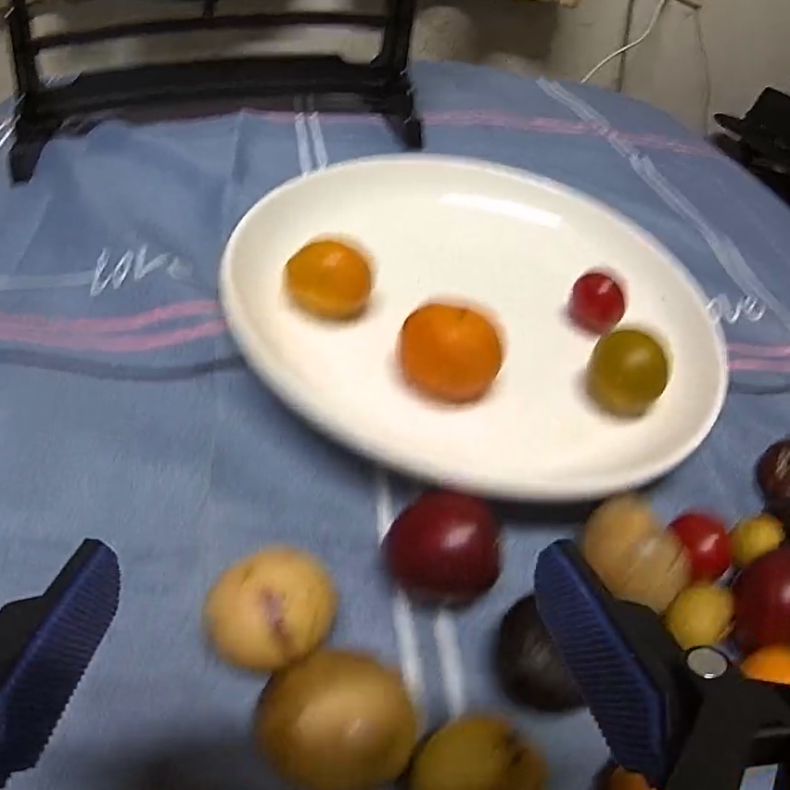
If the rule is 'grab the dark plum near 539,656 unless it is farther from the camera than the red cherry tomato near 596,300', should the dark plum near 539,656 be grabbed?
Yes.

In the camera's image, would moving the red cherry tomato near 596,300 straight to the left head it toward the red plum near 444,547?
Yes.

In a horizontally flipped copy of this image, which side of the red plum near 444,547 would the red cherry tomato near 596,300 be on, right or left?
Left.

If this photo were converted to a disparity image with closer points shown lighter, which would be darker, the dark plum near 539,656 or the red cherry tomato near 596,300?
The red cherry tomato.

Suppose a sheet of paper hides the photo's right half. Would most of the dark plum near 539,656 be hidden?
Yes.

